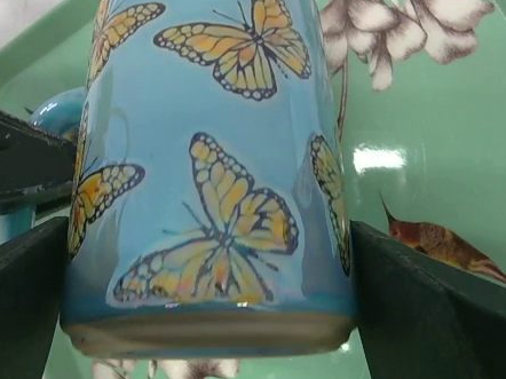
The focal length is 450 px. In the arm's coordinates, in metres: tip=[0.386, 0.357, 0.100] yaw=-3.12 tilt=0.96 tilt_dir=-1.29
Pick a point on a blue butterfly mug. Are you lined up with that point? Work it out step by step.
Blue butterfly mug: at (210, 249)
Where the gripper would land if lowered vertically: (207, 230)
Gap right in the image ≈ 0.019 m
Gap up in the image ≈ 0.000 m
Image right, in the arm's axes = (cos(yaw), sin(yaw)) = (cos(-3.12), sin(-3.12)) = (-1.000, -0.022)
Image up, in the arm's axes = (-sin(yaw), cos(yaw)) = (0.022, -1.000)
Move = gap right × image right + gap up × image up = 0.019 × (-1.000, -0.022) + 0.000 × (0.022, -1.000) = (-0.019, 0.000) m
Target = tip + move = (0.386, 0.357) + (-0.019, 0.000) = (0.367, 0.357) m
Length of the move = √((-0.019)² + 0.000²) = 0.019 m
Lined up (within 0.02 m)? 0.019 < 0.02, so yes
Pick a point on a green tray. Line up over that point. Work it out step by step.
Green tray: at (468, 145)
Where the gripper would land if lowered vertically: (207, 230)
Gap right in the image ≈ 0.092 m
Gap up in the image ≈ 0.035 m
Image right, in the arm's axes = (cos(yaw), sin(yaw)) = (cos(-3.12), sin(-3.12)) = (-1.000, -0.022)
Image up, in the arm's axes = (-sin(yaw), cos(yaw)) = (0.022, -1.000)
Move = gap right × image right + gap up × image up = 0.092 × (-1.000, -0.022) + 0.035 × (0.022, -1.000) = (-0.091, -0.037) m
Target = tip + move = (0.386, 0.357) + (-0.091, -0.037) = (0.295, 0.320) m
Length of the move = √((-0.091)² + (-0.037)²) = 0.098 m
Already lined up (within 0.02 m)? 0.098 ≥ 0.02, so no
